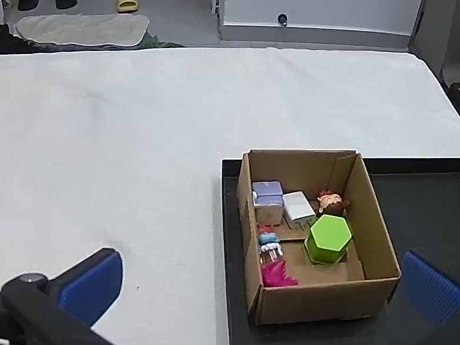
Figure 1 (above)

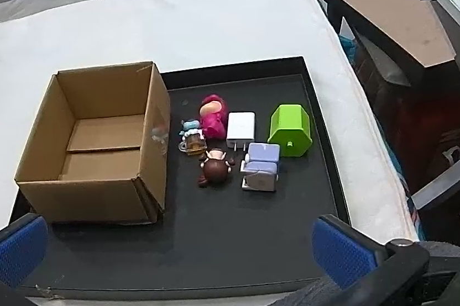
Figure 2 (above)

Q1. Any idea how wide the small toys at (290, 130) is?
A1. It measures about 5.1 centimeters.

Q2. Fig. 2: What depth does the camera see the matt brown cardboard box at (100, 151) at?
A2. 53.4 centimeters, roughly.

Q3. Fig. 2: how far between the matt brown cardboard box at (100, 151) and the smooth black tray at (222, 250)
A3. Somewhere around 21.3 centimeters.

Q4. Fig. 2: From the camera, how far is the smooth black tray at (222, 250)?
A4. Looks like 41.5 centimeters.

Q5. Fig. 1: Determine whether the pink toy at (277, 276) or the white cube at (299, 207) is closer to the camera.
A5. It's the pink toy.

